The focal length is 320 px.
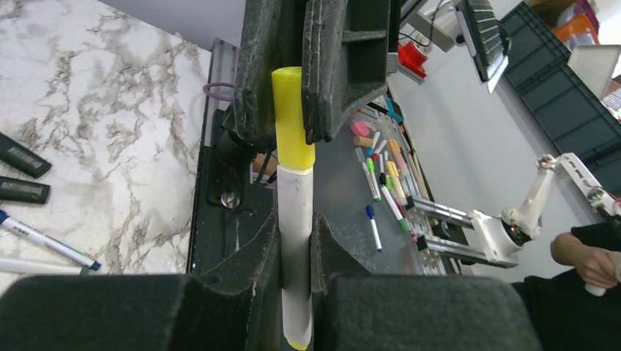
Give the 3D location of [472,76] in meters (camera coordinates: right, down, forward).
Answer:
(1.278, -0.826, 2.530)

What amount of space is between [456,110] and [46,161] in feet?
8.990

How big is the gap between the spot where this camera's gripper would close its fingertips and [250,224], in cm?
36.8

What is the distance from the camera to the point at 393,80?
334.2cm

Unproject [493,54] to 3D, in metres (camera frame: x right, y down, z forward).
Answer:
(0.365, -0.254, 0.639)

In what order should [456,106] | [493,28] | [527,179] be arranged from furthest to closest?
[456,106] > [527,179] > [493,28]

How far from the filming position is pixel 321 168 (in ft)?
2.234

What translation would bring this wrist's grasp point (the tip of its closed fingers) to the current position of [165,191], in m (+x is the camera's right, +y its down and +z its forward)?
(-0.204, -0.002, 0.302)

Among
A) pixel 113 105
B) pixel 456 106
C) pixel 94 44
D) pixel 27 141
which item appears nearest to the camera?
pixel 27 141

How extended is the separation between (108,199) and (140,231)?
2.22 inches

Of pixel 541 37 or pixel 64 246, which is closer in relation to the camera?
pixel 64 246

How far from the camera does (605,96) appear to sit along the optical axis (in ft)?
6.081

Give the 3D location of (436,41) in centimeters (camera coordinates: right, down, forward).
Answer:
(29.2, -32.9, 75.2)

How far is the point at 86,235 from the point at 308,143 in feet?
1.285

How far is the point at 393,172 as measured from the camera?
81.0 centimetres

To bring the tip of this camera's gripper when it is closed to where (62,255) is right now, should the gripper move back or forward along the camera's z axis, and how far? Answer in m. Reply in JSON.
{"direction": "forward", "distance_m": 0.192}

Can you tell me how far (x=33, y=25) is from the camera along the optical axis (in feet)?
1.514

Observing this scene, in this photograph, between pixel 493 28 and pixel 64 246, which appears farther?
pixel 493 28

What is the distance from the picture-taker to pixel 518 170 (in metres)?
2.106

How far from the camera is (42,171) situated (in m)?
0.364

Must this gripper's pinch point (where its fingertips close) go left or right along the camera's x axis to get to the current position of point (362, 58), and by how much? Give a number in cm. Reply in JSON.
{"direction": "right", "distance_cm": 2.8}

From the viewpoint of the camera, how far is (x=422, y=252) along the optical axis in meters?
0.739

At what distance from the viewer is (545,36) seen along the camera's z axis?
2.092 meters

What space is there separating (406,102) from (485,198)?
1.287 m

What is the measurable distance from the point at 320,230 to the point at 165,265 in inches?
13.86

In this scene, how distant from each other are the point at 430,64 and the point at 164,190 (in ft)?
9.864

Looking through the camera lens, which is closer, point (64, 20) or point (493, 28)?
point (64, 20)
